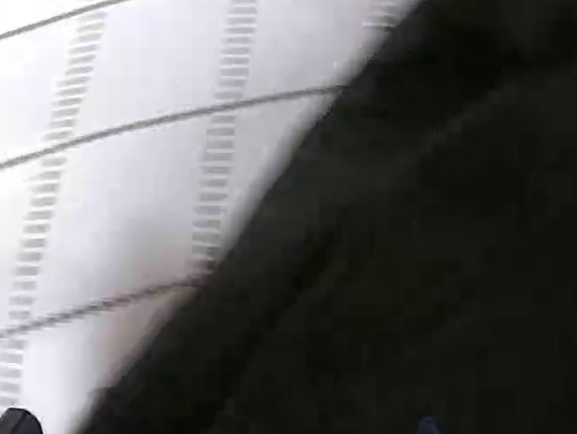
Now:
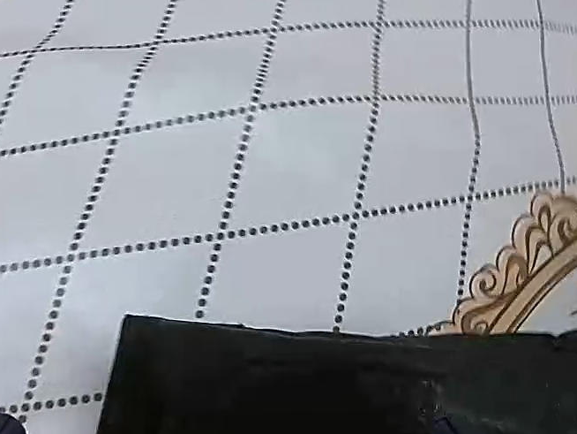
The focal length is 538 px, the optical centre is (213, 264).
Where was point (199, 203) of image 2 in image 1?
[203, 72]
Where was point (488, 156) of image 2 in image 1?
hidden
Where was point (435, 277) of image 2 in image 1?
hidden
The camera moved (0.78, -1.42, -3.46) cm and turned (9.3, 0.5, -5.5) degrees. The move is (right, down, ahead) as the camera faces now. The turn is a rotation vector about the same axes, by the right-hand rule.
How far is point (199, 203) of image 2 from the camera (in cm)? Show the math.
Match in image 1: (203, 72)
Lens distortion: too large to triangulate
Estimated depth: about 24.3 cm
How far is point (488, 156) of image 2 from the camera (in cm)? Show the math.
Match in image 1: hidden, so can't triangulate
Estimated depth: about 26.6 cm
